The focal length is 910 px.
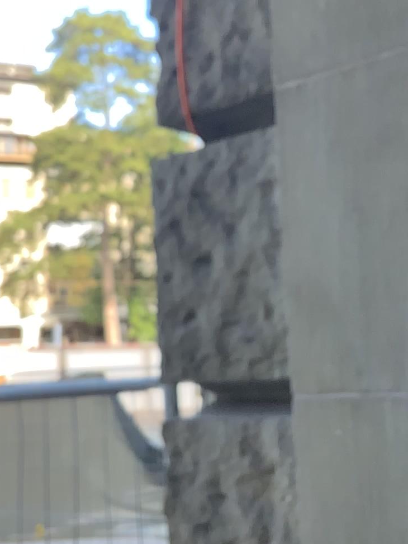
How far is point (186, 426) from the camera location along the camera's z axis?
5.67 feet

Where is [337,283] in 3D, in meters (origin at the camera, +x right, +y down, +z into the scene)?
(0.21, 0.02, 1.39)

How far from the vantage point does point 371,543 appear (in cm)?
134

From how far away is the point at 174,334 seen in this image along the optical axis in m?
1.74

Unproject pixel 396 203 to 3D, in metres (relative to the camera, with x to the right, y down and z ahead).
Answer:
(0.28, -0.10, 1.33)

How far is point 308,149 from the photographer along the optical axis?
57.2 inches

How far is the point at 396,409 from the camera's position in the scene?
4.32 ft

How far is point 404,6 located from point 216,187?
50cm

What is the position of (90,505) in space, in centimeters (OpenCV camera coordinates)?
(-28, 58, 229)

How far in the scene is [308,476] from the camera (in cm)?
146

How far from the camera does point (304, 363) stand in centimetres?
144

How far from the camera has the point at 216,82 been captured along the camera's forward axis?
1.70m

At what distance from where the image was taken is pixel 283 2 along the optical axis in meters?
1.51
